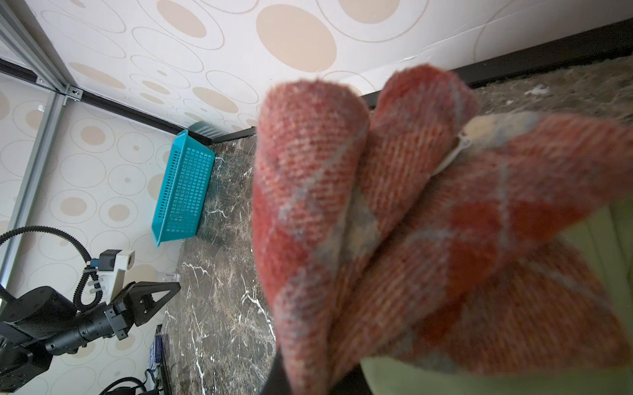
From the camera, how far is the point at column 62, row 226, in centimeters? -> It's roughly 69.5 centimeters from the lens.
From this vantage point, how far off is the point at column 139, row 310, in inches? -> Somewhere near 16.9 inches.
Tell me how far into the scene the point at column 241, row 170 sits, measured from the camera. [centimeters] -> 57.5 centimeters or so.
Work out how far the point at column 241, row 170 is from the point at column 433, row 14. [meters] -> It comes to 0.489 meters.
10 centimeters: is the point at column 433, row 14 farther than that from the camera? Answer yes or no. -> yes
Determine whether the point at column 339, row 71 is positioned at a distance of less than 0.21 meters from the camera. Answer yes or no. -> no
